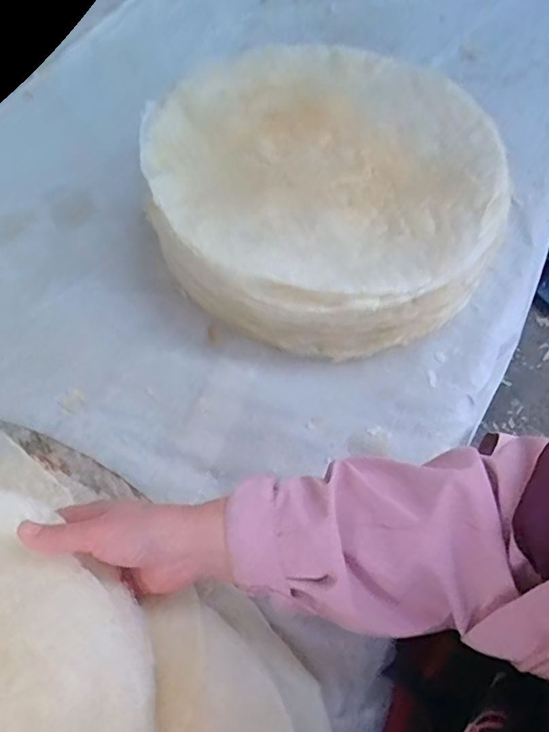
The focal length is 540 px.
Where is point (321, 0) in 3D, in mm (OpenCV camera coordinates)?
(80, -617, 911)

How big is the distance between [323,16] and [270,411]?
734mm

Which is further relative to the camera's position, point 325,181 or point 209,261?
point 325,181

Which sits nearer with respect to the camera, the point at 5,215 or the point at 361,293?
the point at 361,293

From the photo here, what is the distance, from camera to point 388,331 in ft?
1.750

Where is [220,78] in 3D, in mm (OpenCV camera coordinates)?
(-59, -314, 590)

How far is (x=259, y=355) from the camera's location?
545 mm

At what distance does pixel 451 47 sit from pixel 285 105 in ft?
1.415

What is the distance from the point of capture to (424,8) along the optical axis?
2.906 feet

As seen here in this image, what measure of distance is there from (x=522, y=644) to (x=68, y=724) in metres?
0.268

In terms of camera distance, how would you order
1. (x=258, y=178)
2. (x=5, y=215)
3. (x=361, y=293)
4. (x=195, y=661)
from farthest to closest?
(x=5, y=215) → (x=258, y=178) → (x=361, y=293) → (x=195, y=661)

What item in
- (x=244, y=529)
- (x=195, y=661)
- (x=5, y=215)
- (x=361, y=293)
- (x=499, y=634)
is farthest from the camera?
(x=5, y=215)

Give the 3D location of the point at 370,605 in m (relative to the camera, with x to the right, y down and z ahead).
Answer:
(0.059, 0.146, 0.329)

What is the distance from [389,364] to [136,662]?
0.345m

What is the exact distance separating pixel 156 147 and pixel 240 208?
0.343 feet

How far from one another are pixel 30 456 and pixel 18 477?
22mm

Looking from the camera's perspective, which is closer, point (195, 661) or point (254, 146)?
point (195, 661)

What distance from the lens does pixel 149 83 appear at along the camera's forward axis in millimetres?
766

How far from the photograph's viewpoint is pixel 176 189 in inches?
20.01

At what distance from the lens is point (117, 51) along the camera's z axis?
80.2 centimetres

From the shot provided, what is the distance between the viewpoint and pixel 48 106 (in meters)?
0.759

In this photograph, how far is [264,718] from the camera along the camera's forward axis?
1.211ft

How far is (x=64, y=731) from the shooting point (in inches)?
12.92
